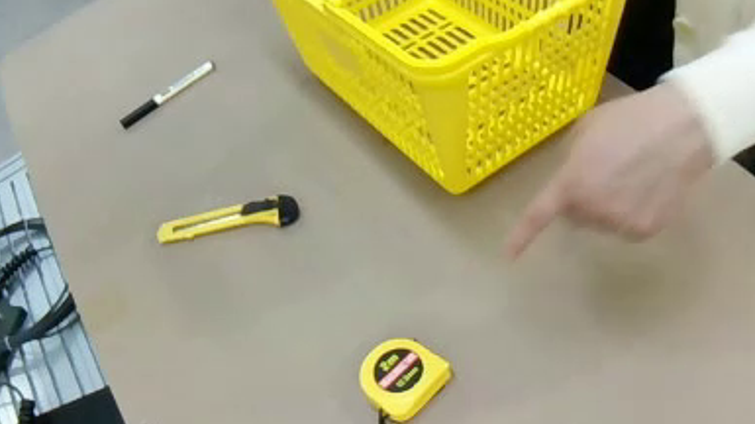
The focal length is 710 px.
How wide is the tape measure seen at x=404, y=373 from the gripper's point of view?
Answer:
around 5.8 centimeters
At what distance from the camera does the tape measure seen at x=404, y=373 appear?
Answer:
around 53.3 centimeters
